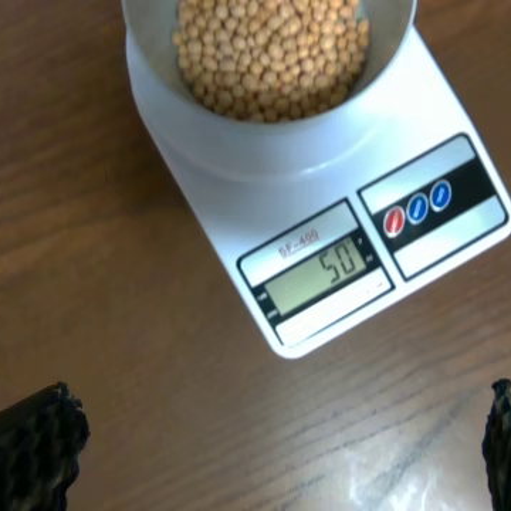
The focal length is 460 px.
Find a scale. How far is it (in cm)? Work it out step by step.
Position in the image: (337, 234)
Opposite edges: (193, 208), (439, 70)
Size in pixels = √((439 − 193)² + (208 − 70)²) = 282 px
True size ≈ 15.1 cm
Distance from the camera = focal length × true size ÷ size in pixels = 460 × 15.1 ÷ 282 = 24.6 cm
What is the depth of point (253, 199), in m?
0.240
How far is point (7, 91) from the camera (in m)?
0.266
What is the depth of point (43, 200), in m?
0.262
